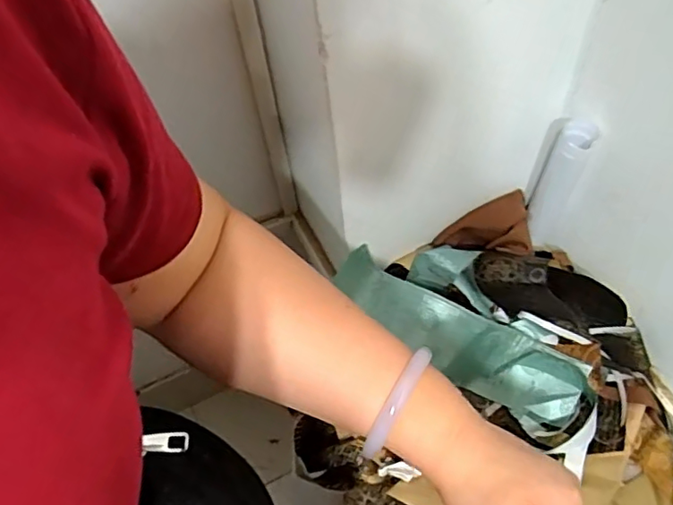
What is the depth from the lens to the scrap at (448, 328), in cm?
63.7
